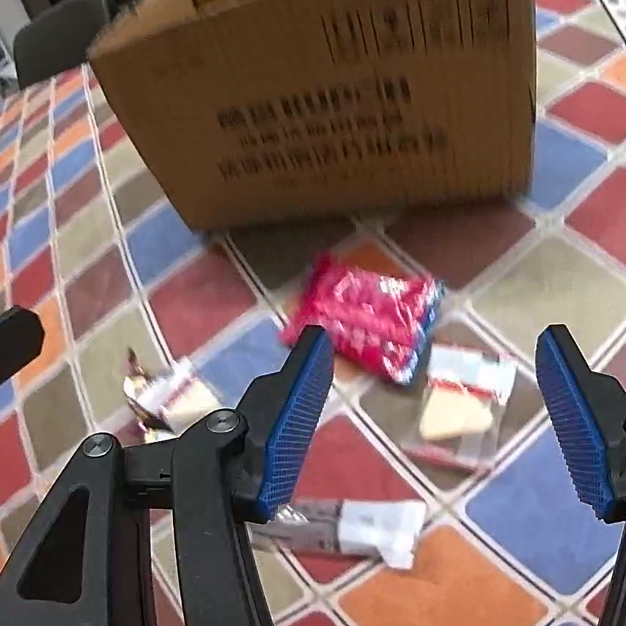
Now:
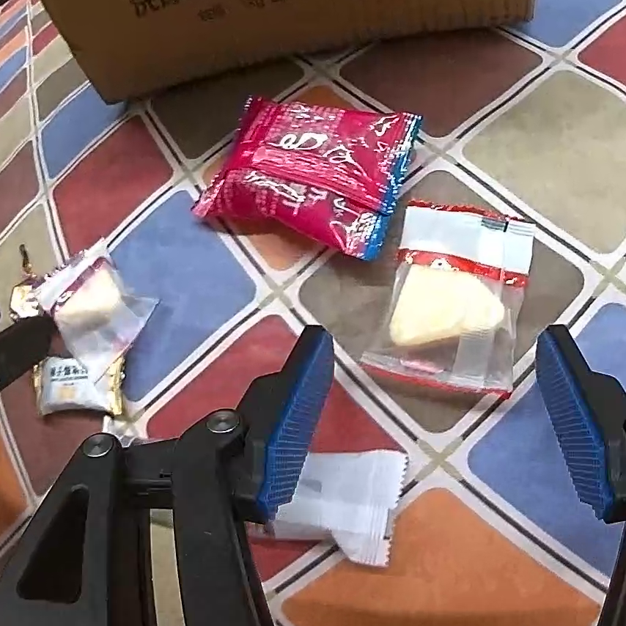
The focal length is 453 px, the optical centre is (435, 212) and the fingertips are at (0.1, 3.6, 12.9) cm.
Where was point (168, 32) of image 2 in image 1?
[248, 191]
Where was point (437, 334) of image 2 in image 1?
[449, 432]
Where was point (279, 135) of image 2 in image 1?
[343, 293]
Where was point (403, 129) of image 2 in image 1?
[431, 292]
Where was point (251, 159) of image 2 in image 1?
[323, 309]
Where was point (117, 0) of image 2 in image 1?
[208, 165]
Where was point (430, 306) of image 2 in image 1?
[446, 413]
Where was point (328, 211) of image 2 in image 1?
[379, 348]
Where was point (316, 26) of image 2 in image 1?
[365, 195]
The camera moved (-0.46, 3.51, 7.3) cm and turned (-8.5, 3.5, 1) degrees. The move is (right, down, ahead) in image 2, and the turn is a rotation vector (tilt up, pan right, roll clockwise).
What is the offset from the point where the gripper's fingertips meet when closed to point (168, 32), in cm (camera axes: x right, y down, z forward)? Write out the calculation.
Same point in image 1: (248, 191)
Lens distortion: too large to triangulate
Estimated depth ≈ 16.7 cm
Right of the camera ≈ -12.0 cm
Down from the camera ≈ -8.1 cm
From the fingertips = (right, down, depth) - fingertips = (-12.0, -8.1, 16.7) - (0.1, 3.6, 12.9) = (-12.1, -11.7, 3.8) cm
Is that point where the fingertips would close? no
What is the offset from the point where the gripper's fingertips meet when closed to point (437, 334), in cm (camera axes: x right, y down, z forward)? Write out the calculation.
Same point in image 1: (449, 432)
Lens distortion: too large to triangulate
Estimated depth ≈ 12.2 cm
Right of the camera = (x - centre x) * depth / focal length = (437 - 435) * 12.2 / 453 = 0.1 cm
Down from the camera = (y - centre y) * depth / focal length = (334 - 212) * 12.2 / 453 = 3.3 cm
From the fingertips = (right, down, depth) - fingertips = (0.1, 3.3, 12.2) - (0.1, 3.6, 12.9) = (0.0, -0.3, -0.7) cm
Is that point where the fingertips would close? yes
